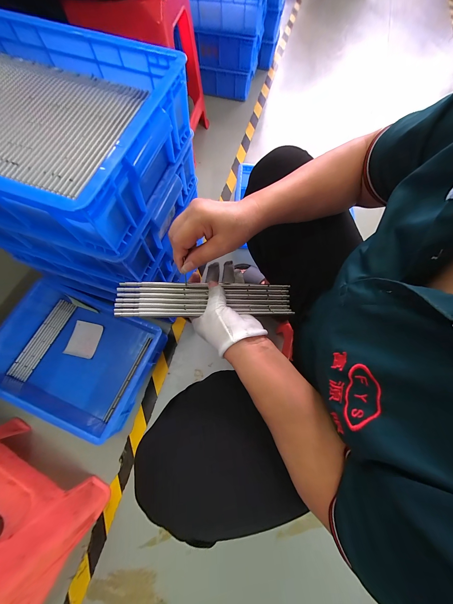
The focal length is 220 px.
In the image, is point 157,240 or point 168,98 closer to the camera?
point 168,98

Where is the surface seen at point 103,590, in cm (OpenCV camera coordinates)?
(-27.9, 65.6, 49.4)

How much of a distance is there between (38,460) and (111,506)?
0.229 m

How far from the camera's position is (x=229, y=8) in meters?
0.817

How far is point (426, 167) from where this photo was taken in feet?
0.640

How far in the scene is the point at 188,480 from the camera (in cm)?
23.9

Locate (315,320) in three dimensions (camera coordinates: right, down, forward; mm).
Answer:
(123, 25, 299)

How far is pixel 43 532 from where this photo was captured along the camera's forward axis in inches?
15.17

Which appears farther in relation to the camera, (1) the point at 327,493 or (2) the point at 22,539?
(2) the point at 22,539

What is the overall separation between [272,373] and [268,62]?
161.9 centimetres

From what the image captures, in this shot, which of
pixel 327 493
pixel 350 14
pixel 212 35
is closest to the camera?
pixel 327 493

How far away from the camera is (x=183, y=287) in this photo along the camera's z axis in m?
0.312

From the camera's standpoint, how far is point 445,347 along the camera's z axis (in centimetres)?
12.9

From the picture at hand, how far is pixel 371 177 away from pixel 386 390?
27.7 cm

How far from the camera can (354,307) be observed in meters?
0.205

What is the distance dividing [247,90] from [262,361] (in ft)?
4.427

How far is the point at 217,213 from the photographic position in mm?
252

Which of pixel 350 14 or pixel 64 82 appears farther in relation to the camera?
pixel 350 14

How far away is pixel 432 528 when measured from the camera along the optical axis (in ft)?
0.318

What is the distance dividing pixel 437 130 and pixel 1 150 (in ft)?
1.725

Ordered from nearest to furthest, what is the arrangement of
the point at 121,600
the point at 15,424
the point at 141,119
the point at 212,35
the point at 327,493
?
the point at 327,493, the point at 141,119, the point at 121,600, the point at 15,424, the point at 212,35

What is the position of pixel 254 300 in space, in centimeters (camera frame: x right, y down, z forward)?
(4.3, -0.3, 33.4)

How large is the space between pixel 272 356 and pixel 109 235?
10.48 inches
